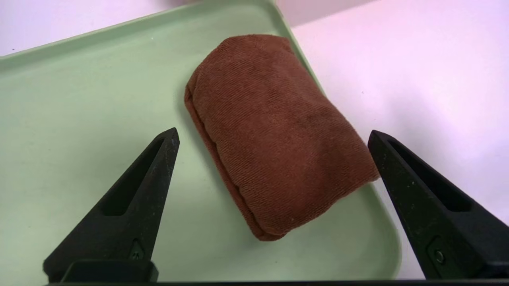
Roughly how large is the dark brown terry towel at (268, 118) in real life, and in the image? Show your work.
True size ~ 12.1 cm
Edges: (223, 41), (323, 212)
Size in pixels = sqrt((323 - 223)**2 + (212 - 41)**2) = 198 px
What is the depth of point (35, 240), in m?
0.176
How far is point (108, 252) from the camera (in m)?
0.064
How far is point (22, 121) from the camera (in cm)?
19.8
